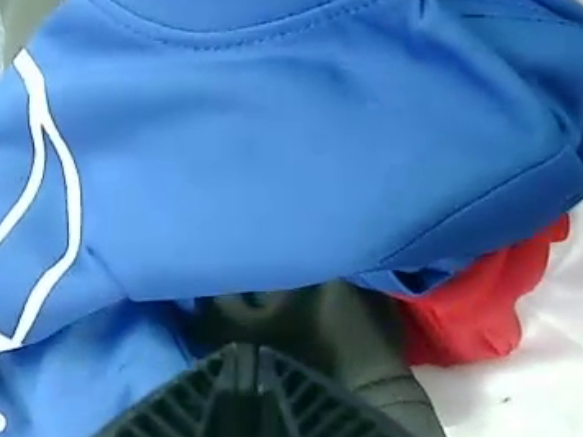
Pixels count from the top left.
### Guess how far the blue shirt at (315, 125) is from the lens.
17.8 centimeters

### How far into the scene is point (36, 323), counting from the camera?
19.7 centimeters

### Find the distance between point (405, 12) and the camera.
16.8 centimeters

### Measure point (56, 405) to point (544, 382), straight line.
14.0 centimeters

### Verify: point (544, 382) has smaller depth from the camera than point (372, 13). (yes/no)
No

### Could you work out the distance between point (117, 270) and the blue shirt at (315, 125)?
6.3 centimeters

